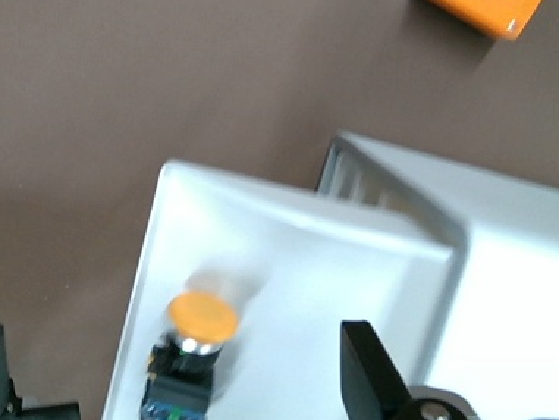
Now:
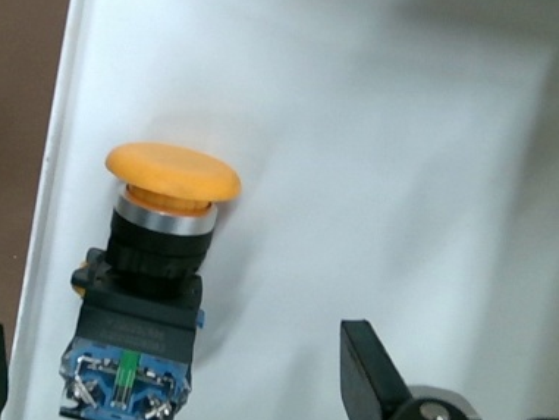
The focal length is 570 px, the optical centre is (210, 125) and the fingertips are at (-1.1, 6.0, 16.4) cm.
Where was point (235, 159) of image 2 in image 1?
[234, 301]
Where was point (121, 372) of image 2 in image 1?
[170, 417]
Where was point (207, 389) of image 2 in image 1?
out of view
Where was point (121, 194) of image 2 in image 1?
[173, 329]
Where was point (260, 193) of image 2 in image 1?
[247, 317]
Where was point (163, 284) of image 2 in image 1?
[194, 375]
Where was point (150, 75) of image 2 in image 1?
[190, 257]
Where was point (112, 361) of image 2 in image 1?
[165, 411]
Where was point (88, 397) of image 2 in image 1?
out of view
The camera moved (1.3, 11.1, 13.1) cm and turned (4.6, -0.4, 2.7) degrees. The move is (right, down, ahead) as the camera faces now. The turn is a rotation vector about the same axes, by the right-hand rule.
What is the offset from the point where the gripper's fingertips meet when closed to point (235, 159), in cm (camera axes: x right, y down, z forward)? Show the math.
Match in image 1: (234, 301)
Lens distortion: small
Without the rotation = (234, 301) rotated by (-4.6, 0.4, -2.7) degrees = (248, 351)
Disparity in y = 351 − 159 = 192 px
Pixels from centre = 351 − 125 = 226 px
Depth = (focal length × move down − pixels from centre × move ahead) ÷ disparity = (570 × 11.1 − 226 × 13.1) ÷ 192 = (6327 − 2960.6) ÷ 192 = 3366.4 ÷ 192 = 17.5 cm
Right of the camera = (x − centre x) × depth ÷ focal length = (235 − 210) × 17.5 ÷ 570 = 0.8 cm
Down from the camera = (y − centre y) × depth ÷ focal length = (159 − 125) × 17.5 ÷ 570 = 1.0 cm
From the fingertips = (right, down, depth) − fingertips = (0.8, 1.0, 17.5) − (-1.1, 6.0, 16.4) = (1.9, -5.0, 1.1) cm
Is that point where the fingertips would close? no
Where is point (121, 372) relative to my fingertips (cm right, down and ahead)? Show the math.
Match in image 1: (170, 417)
Lens distortion: small
Without the rotation = (170, 417) rotated by (-4.6, 0.4, -2.7) degrees = (188, 479)
Disparity in y = 479 − 372 = 107 px
Pixels from centre = 479 − 125 = 354 px
Depth = (focal length × move down − pixels from centre × move ahead) ÷ disparity = (570 × 11.1 − 354 × 13.1) ÷ 107 = (6327 − 4637.4) ÷ 107 = 1689.6 ÷ 107 = 15.8 cm
Right of the camera = (x − centre x) × depth ÷ focal length = (121 − 210) × 15.8 ÷ 570 = -2.5 cm
Down from the camera = (y − centre y) × depth ÷ focal length = (372 − 125) × 15.8 ÷ 570 = 6.8 cm
From the fingertips = (right, down, depth) − fingertips = (-2.5, 6.8, 15.8) − (-1.1, 6.0, 16.4) = (-1.4, 0.8, -0.6) cm
Is that point where the fingertips would close? yes
